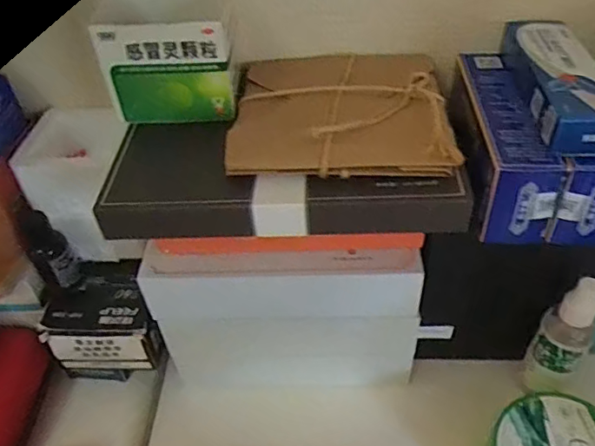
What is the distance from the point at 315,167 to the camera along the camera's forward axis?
1.068 ft

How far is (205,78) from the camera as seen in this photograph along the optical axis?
1.174ft

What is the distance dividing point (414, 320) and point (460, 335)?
0.228 feet

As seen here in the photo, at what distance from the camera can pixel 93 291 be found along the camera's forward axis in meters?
0.438

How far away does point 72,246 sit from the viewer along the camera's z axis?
42.7 cm

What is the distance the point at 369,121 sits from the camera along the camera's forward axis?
13.39 inches

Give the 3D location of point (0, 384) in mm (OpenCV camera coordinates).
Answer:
(-242, 132, 434)

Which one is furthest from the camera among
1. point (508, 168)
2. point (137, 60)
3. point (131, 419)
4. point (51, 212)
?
point (131, 419)

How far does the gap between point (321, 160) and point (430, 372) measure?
0.842 ft

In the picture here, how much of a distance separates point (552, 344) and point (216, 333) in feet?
0.853

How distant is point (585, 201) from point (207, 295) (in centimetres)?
27.1

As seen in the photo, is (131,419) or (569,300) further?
(131,419)

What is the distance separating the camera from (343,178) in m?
0.333

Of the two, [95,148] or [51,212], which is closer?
[51,212]

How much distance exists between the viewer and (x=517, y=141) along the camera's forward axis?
0.327 m

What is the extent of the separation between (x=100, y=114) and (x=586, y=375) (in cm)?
51.6

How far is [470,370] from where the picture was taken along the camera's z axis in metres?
0.491

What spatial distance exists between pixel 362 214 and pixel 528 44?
16.9cm

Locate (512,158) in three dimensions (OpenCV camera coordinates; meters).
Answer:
(0.128, -0.039, 0.317)

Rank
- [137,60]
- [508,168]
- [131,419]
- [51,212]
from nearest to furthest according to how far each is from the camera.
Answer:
[508,168]
[137,60]
[51,212]
[131,419]

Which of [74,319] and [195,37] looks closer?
[195,37]

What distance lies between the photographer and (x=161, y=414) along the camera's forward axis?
452mm

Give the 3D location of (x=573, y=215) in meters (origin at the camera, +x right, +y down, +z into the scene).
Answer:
(0.170, -0.005, 0.328)
